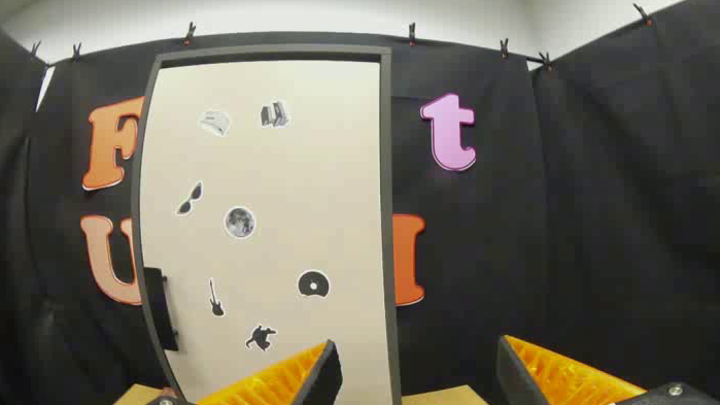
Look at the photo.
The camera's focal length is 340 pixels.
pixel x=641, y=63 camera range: 60.5 cm.
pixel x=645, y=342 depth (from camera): 58.1 cm.
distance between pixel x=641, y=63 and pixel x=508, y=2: 137.9 cm.
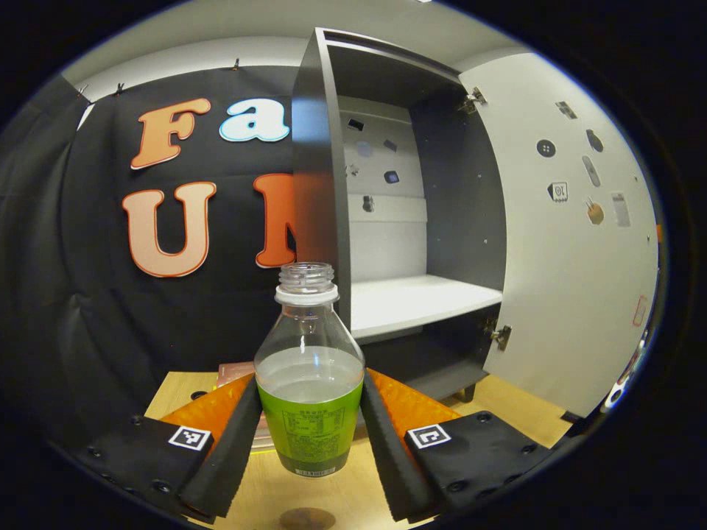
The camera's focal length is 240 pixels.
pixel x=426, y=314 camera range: 31.6 cm.
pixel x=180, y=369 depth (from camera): 56.2 cm.
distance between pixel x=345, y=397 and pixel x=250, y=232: 59.8 cm.
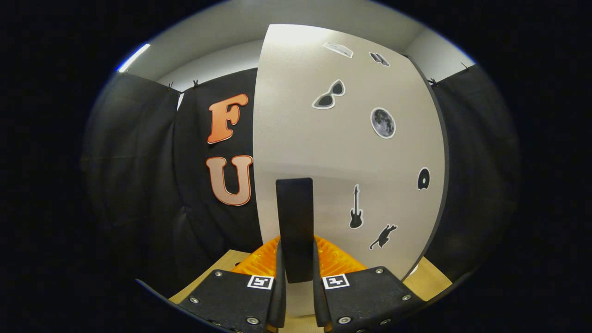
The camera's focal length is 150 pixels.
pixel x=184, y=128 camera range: 72.2 cm.
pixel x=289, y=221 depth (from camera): 13.5 cm.
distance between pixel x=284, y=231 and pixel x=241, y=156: 61.5 cm.
